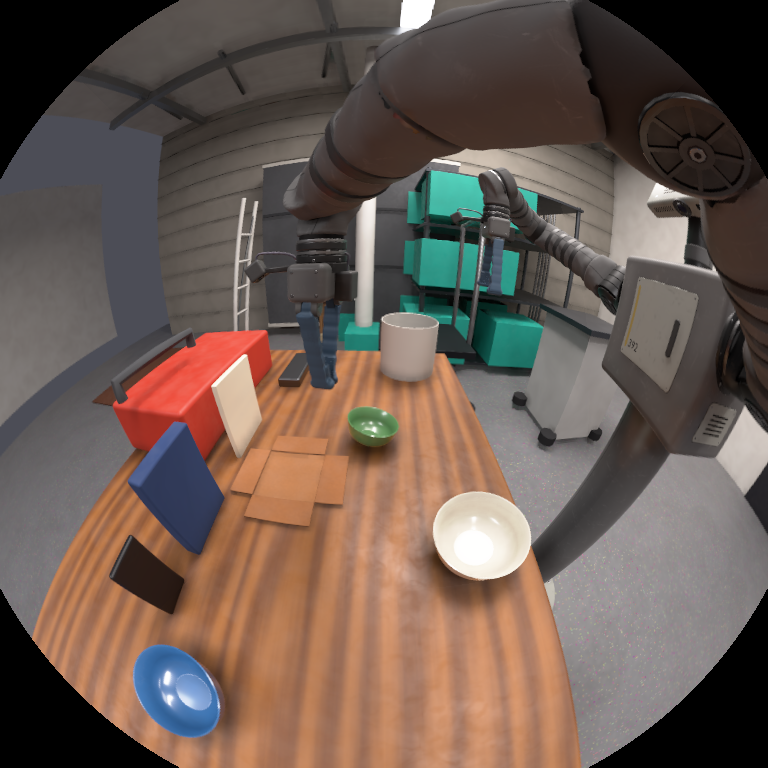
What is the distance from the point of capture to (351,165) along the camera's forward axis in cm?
12.9

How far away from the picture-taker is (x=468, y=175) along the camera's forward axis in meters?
1.79

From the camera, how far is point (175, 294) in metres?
3.44

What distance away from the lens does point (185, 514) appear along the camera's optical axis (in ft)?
0.90

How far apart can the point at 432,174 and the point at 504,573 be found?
251.7cm

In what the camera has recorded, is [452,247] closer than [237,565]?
No

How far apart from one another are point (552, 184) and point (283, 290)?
4.41 m

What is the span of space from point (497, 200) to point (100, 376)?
16.468 ft

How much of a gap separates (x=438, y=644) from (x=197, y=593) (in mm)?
346

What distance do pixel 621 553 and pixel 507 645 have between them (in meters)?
1.50

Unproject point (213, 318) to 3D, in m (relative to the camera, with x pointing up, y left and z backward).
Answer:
(1.115, 2.902, -3.715)

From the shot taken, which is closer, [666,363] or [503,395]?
[666,363]

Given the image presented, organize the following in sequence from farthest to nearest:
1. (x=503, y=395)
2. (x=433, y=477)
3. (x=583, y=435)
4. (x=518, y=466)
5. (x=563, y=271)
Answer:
1. (x=563, y=271)
2. (x=503, y=395)
3. (x=583, y=435)
4. (x=518, y=466)
5. (x=433, y=477)

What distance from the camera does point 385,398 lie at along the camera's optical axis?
72.0cm

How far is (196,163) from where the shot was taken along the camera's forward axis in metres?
2.33

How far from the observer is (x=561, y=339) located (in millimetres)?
1584

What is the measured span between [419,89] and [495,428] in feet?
6.84

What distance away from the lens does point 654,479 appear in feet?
4.01

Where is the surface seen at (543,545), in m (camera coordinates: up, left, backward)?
(-0.471, -0.465, -0.563)

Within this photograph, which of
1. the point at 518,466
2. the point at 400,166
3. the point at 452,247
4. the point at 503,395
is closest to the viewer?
the point at 400,166

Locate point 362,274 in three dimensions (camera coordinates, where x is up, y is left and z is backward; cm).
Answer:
(115.1, 22.6, -258.6)

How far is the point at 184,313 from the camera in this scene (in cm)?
362.6

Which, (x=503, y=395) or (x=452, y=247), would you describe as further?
(x=503, y=395)
